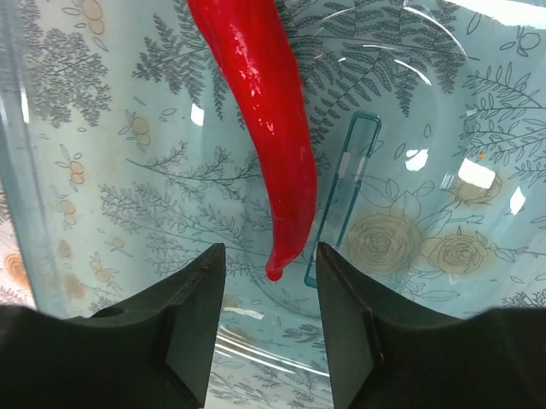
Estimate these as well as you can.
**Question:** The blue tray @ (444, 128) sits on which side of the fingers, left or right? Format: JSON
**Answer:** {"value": "right"}

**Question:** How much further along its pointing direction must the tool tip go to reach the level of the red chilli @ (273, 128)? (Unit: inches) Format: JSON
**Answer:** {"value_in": 1.2}

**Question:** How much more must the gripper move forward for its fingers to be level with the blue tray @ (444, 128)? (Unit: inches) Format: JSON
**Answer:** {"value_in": 1.8}

